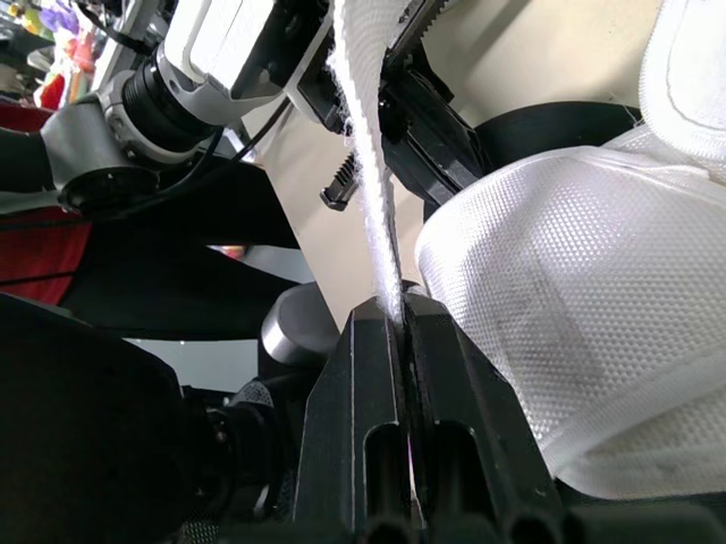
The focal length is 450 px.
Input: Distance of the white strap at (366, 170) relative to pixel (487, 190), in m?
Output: My estimate is 0.075 m.
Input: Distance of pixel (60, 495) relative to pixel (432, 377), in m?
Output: My estimate is 0.222 m.
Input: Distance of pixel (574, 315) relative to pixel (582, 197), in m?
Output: My estimate is 0.034 m.
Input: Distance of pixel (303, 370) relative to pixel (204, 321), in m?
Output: My estimate is 0.375 m.
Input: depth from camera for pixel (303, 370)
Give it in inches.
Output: 17.1 in, roughly.
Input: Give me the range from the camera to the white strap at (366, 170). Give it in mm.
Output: Around 76 mm.
